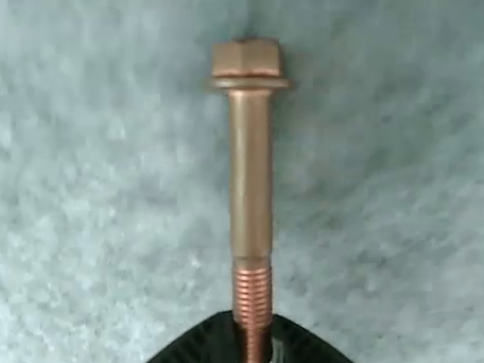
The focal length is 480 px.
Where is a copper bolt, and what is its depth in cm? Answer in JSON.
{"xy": [249, 195], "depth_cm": 10.6}
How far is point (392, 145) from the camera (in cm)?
12.2
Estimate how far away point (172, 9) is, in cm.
10.3
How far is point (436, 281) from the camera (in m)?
0.150
